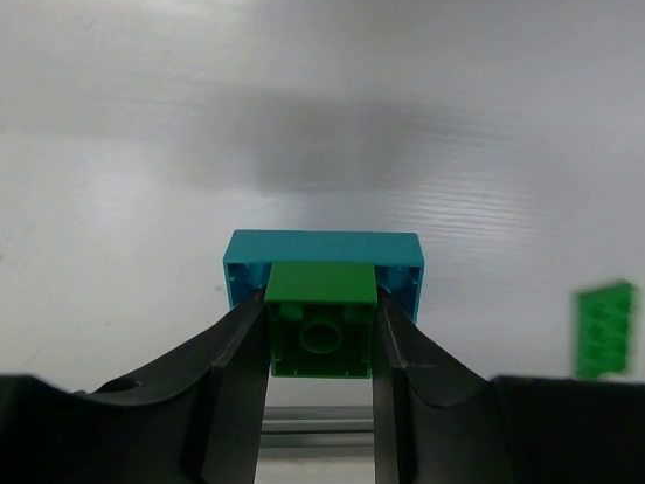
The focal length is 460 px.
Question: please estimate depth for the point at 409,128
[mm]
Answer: 202mm

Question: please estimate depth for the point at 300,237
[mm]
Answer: 156mm

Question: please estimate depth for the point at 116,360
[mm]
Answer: 251mm

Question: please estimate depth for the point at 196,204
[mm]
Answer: 212mm

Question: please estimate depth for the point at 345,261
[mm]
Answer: 145mm

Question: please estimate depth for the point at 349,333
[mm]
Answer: 139mm

